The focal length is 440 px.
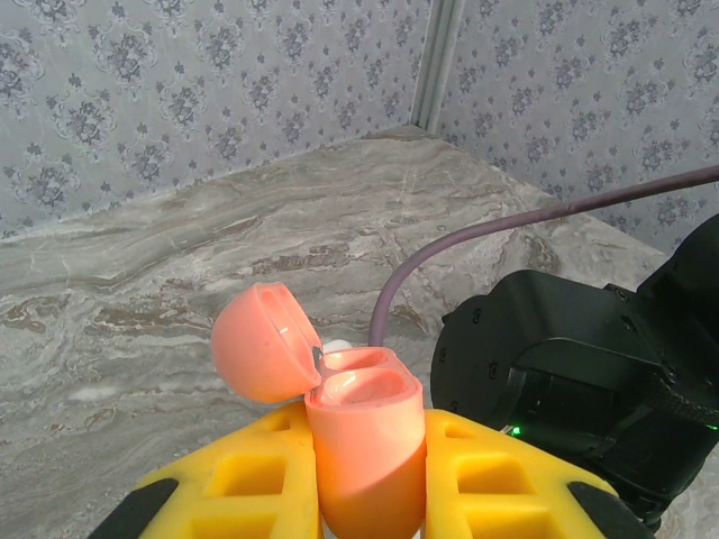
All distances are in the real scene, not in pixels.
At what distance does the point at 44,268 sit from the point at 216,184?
0.237 m

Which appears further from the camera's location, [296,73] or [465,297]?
[296,73]

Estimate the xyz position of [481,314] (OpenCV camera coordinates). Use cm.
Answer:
(4.7, 1.8, 17.7)

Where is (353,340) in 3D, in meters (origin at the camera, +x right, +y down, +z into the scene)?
(-0.011, 0.069, 0.430)

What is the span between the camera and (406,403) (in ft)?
0.238

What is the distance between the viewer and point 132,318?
41.8cm

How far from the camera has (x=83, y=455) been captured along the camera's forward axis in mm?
317

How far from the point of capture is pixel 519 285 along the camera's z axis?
165mm

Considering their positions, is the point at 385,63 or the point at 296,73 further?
the point at 385,63

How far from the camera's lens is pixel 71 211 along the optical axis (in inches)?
21.11

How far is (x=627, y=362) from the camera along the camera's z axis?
15.1 centimetres

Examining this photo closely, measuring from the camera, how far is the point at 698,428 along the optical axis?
0.170 metres

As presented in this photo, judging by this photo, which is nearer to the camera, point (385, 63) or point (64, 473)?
point (64, 473)

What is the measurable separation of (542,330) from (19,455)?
36.5 centimetres

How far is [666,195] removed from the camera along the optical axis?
0.654 meters

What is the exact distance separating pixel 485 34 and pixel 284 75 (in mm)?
370

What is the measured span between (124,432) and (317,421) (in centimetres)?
32.9
